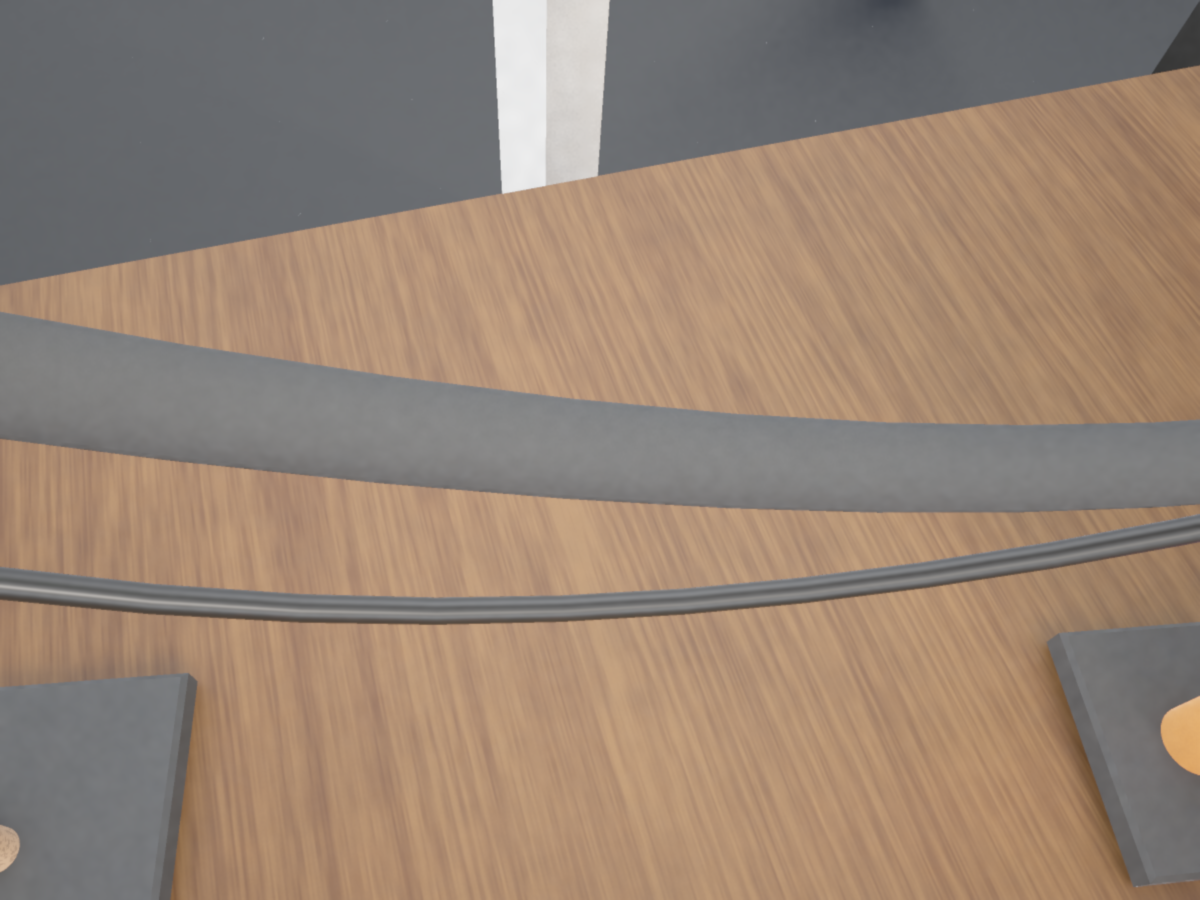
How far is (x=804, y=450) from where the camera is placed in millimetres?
125

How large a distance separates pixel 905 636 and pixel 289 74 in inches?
66.55

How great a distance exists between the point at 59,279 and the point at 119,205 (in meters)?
1.228

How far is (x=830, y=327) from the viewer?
47.3 centimetres

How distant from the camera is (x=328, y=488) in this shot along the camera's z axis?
1.347ft

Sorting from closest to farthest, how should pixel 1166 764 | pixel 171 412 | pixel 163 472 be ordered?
pixel 171 412, pixel 1166 764, pixel 163 472

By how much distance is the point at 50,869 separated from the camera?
12.36 inches

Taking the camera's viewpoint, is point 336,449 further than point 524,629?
No

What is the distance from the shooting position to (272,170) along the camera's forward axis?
158.6cm

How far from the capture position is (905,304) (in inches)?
19.05

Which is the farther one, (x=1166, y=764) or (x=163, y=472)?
(x=163, y=472)

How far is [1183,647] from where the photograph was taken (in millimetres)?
378

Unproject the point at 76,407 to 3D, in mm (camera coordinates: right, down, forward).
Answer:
(-54, -4, 95)

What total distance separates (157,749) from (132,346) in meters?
0.287

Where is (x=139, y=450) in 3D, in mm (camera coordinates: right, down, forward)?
(-50, 0, 101)

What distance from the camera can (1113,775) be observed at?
1.151 feet

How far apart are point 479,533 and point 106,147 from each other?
5.046 feet

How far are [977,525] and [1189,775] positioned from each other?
0.407 ft

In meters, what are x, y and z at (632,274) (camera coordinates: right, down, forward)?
(0.017, -0.092, 0.484)

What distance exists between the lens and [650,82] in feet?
5.771

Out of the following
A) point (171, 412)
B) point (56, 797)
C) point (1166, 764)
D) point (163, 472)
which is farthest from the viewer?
point (163, 472)
